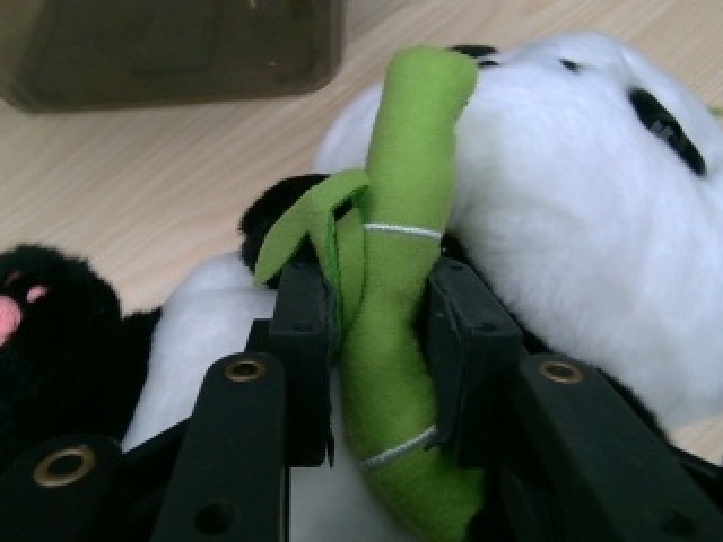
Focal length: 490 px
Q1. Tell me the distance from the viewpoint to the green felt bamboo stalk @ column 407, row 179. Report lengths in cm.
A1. 9.8 centimetres

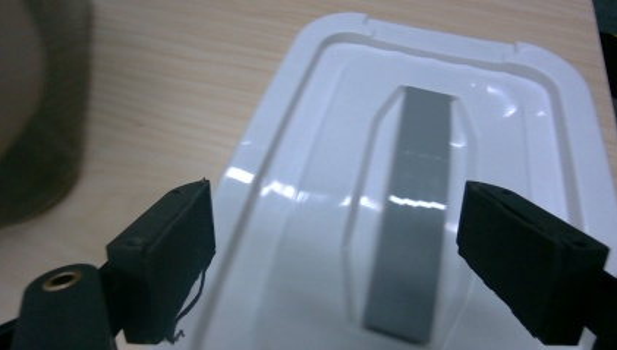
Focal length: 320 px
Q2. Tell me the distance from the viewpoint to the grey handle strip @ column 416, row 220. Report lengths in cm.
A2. 14.7 centimetres

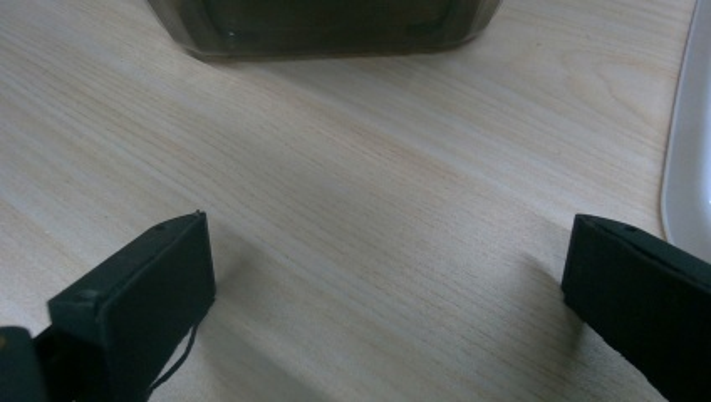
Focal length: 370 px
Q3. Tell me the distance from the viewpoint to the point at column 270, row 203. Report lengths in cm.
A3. 10.9 centimetres

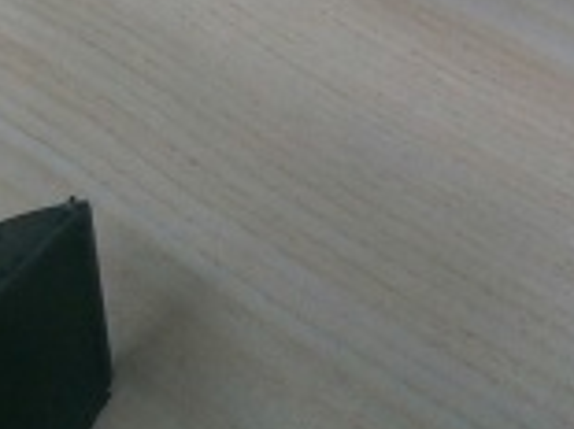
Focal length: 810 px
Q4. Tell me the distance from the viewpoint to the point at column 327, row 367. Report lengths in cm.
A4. 9.9 centimetres

